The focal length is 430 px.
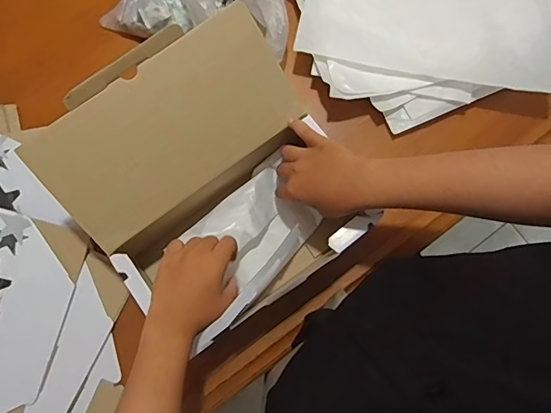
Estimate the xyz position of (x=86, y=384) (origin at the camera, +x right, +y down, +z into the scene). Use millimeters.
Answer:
(-243, 228, 554)

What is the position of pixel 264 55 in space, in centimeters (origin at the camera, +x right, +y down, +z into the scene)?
(-1.2, -16.4, 46.7)

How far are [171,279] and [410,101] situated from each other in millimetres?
386

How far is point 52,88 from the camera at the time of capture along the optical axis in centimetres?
63.2

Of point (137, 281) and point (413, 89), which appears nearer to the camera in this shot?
point (137, 281)

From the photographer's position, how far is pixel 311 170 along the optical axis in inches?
18.46

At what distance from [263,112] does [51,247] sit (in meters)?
0.329

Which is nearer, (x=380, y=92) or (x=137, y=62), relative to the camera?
(x=137, y=62)

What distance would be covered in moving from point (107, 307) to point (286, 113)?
13.56 inches

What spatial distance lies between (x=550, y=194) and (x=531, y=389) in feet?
0.532

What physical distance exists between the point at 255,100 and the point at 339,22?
202 millimetres

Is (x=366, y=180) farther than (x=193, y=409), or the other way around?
(x=193, y=409)

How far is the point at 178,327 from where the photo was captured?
426 millimetres

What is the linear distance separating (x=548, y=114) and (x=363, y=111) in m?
0.251

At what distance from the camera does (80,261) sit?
0.566 m

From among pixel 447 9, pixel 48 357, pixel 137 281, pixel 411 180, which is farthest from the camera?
pixel 447 9

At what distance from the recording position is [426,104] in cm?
58.7

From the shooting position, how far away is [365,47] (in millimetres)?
587

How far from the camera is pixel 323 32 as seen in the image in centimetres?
58.1

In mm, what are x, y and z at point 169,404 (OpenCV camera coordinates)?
(-94, 174, 384)

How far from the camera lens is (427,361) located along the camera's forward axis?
1.323 ft

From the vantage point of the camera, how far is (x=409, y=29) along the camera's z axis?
0.605 m

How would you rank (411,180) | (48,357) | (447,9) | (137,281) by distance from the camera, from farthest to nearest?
(447,9) > (48,357) > (137,281) > (411,180)
